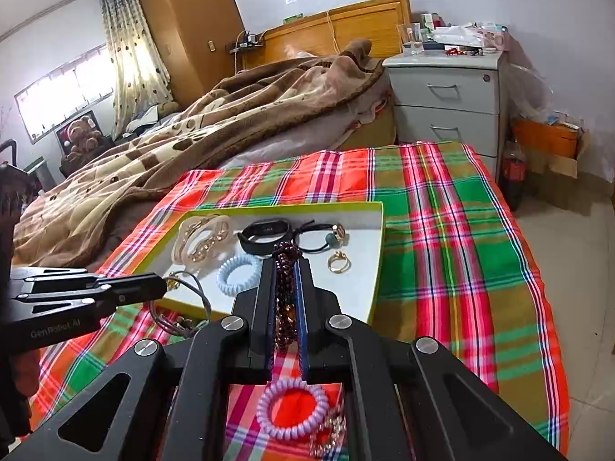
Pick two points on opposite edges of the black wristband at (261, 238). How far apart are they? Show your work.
Real size ≈ 6.4 cm
Edges: (242, 248), (291, 224)
Size in the image = sqrt((291 - 242)^2 + (248 - 224)^2) = 55 px
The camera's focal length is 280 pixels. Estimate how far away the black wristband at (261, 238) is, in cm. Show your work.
Distance from the camera = focal length * real size / size in the image = 280 * 6.4 / 55 = 32.6 cm
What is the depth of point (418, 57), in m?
0.768
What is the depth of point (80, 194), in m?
1.028
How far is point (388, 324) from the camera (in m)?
0.201
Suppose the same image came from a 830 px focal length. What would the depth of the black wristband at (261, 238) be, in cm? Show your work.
Distance from the camera = focal length * real size / size in the image = 830 * 6.4 / 55 = 96.6 cm
